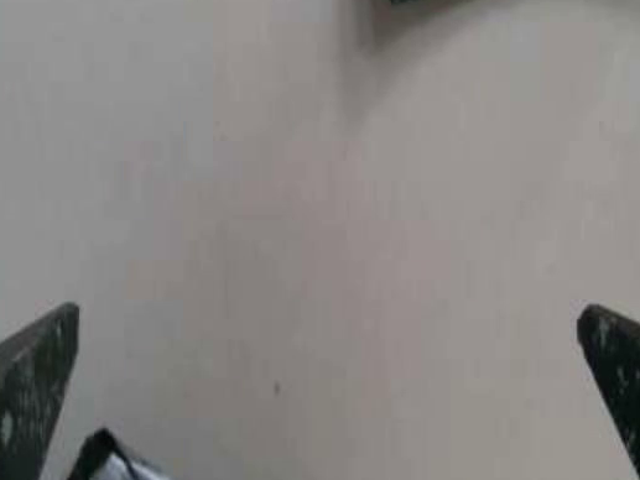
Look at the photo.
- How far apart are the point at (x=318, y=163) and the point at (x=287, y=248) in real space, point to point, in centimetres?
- 5.3 cm
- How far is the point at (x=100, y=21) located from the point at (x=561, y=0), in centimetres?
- 29.8 cm
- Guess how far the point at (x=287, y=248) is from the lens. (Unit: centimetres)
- 44.8 cm
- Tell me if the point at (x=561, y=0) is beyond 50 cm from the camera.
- no
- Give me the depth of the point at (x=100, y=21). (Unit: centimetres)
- 39.3 cm
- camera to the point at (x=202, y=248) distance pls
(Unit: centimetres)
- 44.3 cm
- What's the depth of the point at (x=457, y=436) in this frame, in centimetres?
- 50.9 cm
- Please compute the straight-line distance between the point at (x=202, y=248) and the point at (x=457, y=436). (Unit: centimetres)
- 24.4 cm
